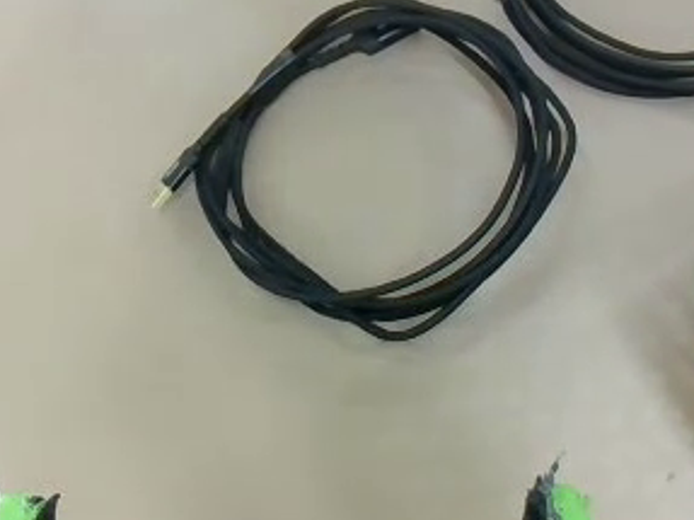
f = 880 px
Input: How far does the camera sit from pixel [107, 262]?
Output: 44 centimetres
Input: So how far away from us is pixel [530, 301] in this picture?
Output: 38 centimetres
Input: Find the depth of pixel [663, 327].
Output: 37 centimetres
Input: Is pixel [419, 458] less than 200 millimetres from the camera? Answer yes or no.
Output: No
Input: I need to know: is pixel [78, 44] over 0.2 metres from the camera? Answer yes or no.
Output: Yes
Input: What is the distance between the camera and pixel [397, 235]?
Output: 41 centimetres
